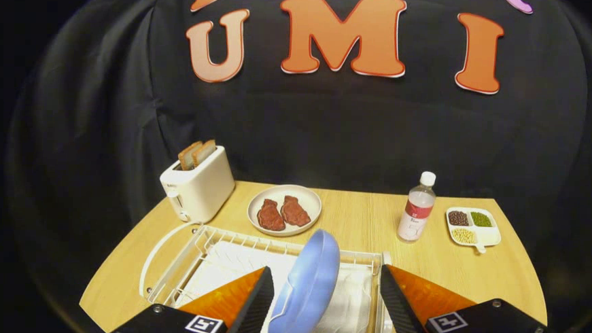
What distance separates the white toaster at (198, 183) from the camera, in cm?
approximately 49.9 cm

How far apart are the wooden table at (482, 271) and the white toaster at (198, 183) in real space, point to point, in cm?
approximately 69.8 cm

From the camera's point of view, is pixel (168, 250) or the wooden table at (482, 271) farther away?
pixel (168, 250)

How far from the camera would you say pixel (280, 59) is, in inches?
approximately 22.9 in

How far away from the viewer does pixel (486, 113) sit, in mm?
approximately 453 mm

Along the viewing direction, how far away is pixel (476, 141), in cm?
approximately 50.6 cm

